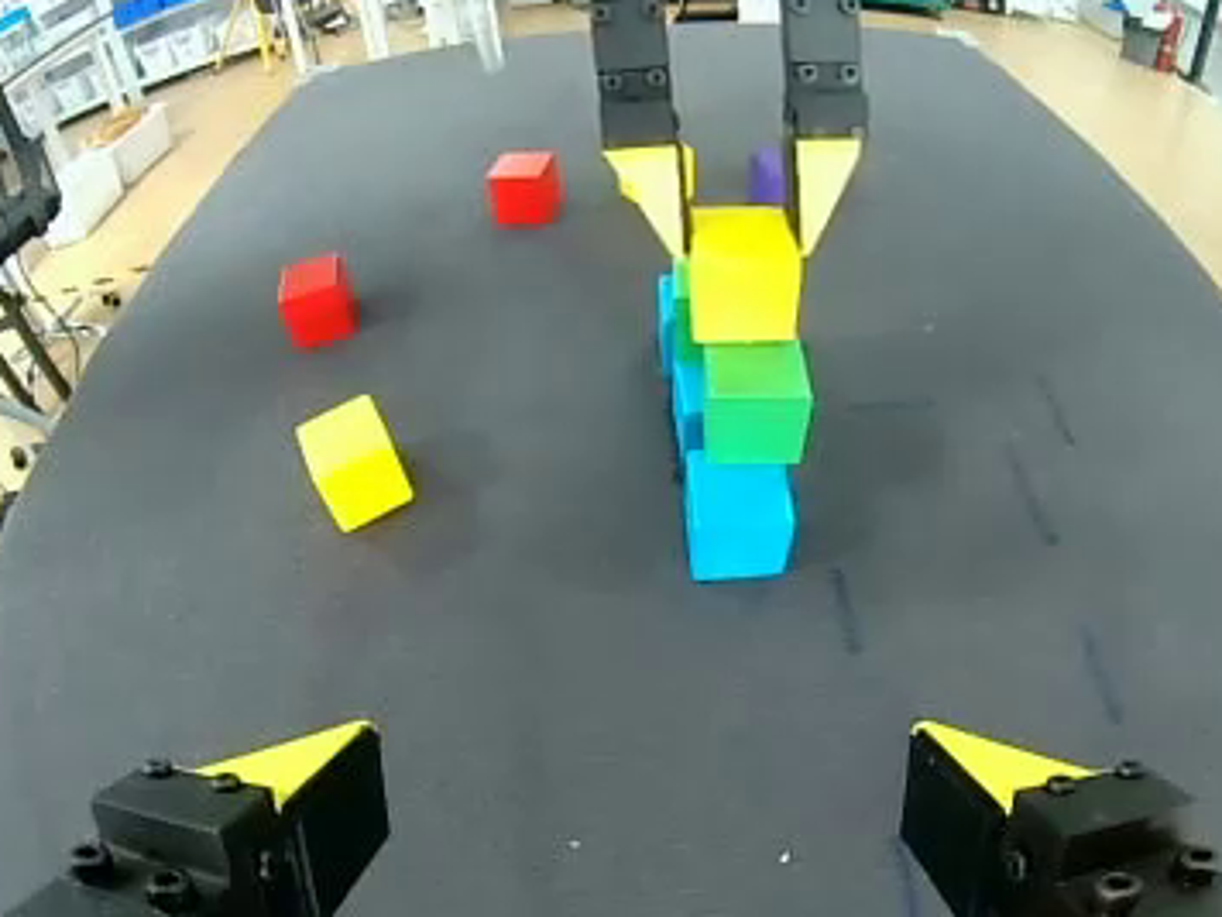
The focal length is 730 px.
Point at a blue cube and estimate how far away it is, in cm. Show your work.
Position in the image: (736, 503)
Opposite edges: (739, 465), (739, 578)
Size in pixels = 578 - 465 = 113 px
True size: about 3.6 cm
Depth = focal length * true size / size in pixels = 730 * 3.6 / 113 = 23.3 cm
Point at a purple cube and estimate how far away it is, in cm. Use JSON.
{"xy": [760, 170], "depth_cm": 35.6}
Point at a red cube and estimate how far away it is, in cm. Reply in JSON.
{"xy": [317, 300], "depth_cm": 29.6}
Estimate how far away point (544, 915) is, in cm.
16.6
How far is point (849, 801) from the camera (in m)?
0.18
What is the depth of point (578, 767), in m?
0.19
